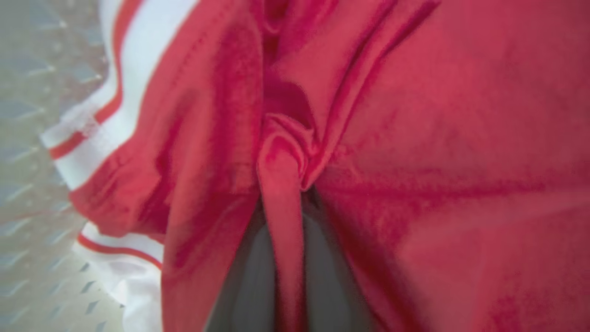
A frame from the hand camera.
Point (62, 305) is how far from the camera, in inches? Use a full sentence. Relative to the camera, point (62, 305) sits at a depth of 3.8 inches.
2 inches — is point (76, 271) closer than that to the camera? no
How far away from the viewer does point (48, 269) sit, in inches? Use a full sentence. Relative to the camera, point (48, 269) sits at a depth of 3.6 inches.
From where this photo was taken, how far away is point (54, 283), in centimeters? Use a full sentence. Point (54, 283) lies at roughly 9.3 centimeters from the camera.
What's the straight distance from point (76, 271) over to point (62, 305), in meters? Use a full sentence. The direct distance between point (76, 271) and point (62, 305) works out to 0.015 meters.
